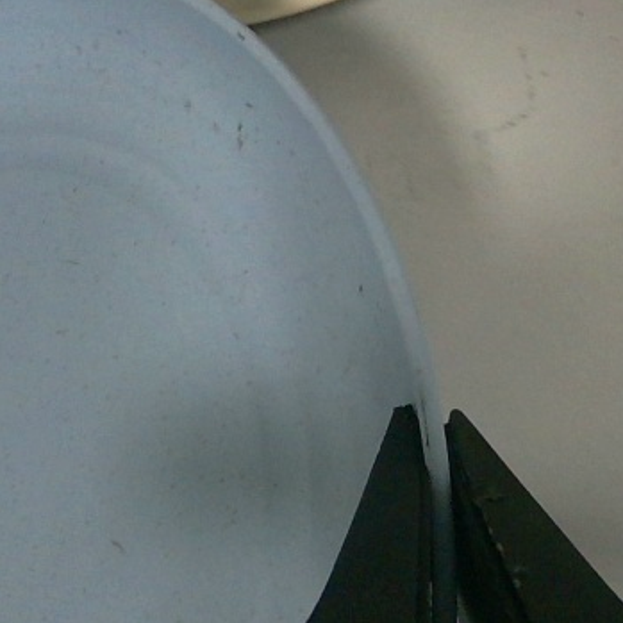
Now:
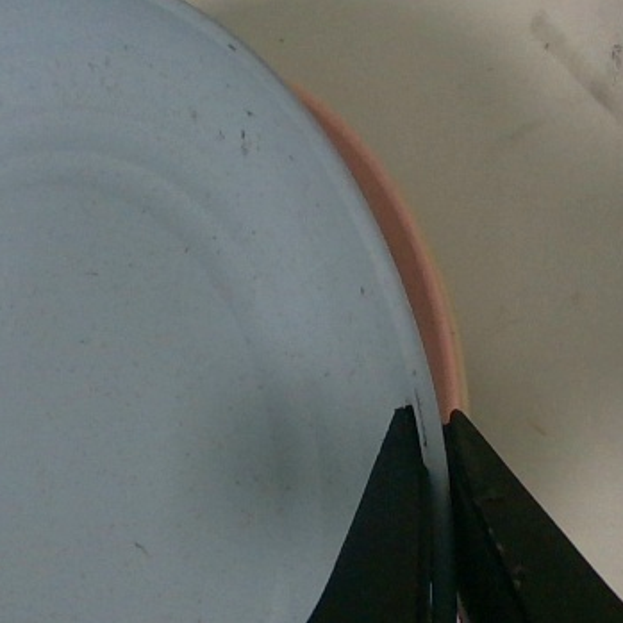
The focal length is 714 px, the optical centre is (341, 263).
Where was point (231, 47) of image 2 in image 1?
moved
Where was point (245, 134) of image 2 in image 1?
moved
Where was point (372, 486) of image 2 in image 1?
on the gripper
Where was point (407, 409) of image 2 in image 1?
on the gripper
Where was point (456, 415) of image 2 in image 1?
on the gripper
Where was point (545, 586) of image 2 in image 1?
on the gripper
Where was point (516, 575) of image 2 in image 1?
on the gripper
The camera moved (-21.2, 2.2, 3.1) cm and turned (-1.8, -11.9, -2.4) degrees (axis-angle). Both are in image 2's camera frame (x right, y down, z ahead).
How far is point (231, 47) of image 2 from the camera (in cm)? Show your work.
Same point in image 1: it moved, so can't triangulate
Estimated depth: about 12.5 cm
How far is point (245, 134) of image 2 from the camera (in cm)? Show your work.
Same point in image 1: it moved, so can't triangulate
Estimated depth: about 13.0 cm
